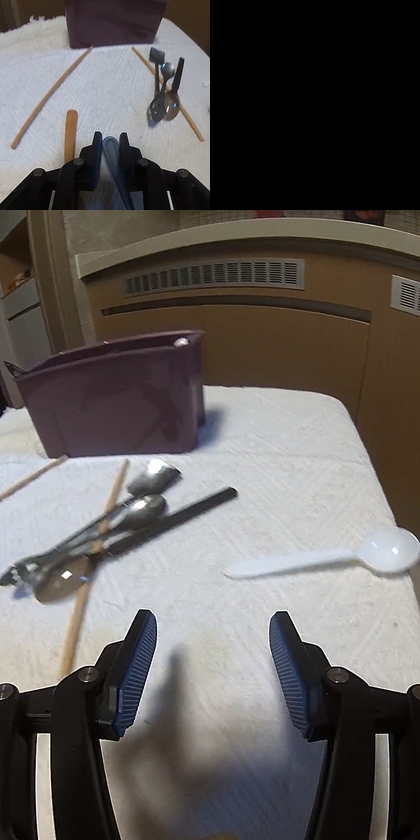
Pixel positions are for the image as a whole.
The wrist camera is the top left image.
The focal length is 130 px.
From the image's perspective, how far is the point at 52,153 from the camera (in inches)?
5.12

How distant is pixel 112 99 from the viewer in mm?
171

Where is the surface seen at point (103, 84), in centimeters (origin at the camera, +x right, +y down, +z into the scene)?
(-0.1, -2.8, 18.4)

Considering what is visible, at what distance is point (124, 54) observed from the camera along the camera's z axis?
22.3 centimetres

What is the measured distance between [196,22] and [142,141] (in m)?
0.826

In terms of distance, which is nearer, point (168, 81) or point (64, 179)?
point (64, 179)

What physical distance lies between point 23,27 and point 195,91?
444 millimetres

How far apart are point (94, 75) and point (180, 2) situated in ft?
2.373

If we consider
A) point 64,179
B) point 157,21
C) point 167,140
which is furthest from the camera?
point 157,21

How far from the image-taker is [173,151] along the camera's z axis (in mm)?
137

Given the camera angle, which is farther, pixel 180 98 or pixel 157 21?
pixel 157 21

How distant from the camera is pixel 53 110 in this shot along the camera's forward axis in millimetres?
158

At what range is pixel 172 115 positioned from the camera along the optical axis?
0.164m

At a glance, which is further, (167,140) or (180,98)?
(180,98)

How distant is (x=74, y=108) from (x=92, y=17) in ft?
0.466

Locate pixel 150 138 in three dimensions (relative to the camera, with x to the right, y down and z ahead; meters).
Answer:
(0.053, 0.039, 0.146)

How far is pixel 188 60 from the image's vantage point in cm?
23.9

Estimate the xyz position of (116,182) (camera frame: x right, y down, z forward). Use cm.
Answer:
(1.1, 7.6, 11.6)

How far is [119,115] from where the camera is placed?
160 millimetres

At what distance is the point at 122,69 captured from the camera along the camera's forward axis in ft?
0.665

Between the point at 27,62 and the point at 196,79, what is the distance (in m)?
0.316

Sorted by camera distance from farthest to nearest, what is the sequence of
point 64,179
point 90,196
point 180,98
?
point 180,98, point 90,196, point 64,179

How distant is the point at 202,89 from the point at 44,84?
0.872ft
